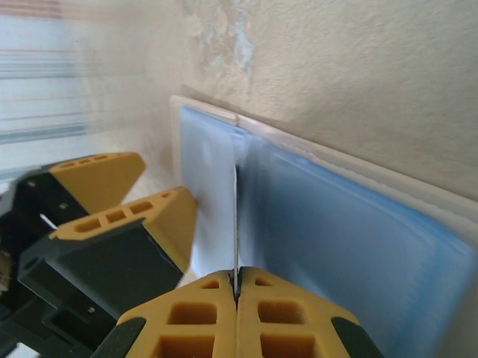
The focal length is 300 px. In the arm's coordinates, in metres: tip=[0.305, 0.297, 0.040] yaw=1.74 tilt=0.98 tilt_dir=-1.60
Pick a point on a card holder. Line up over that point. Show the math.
Card holder: pixel (336, 239)
Going straight down, the gripper lands at: (302, 255)
Gap right in the image: about 0.014 m
Gap up in the image: about 0.013 m
Image right, in the arm's axes = (cos(yaw), sin(yaw)) = (cos(1.74), sin(1.74)) = (-0.168, 0.986)
Image up, in the arm's axes = (-sin(yaw), cos(yaw)) = (-0.986, -0.168)
Move = gap right * image right + gap up * image up = 0.014 * (-0.168, 0.986) + 0.013 * (-0.986, -0.168) = (-0.015, 0.012) m
Goal = tip + move = (0.305, 0.297) + (-0.015, 0.012) = (0.290, 0.309) m
Distance to move = sqrt((-0.015)^2 + 0.012^2) = 0.019 m
Lined up to begin with (within 0.02 m)? 0.019 < 0.02, so yes
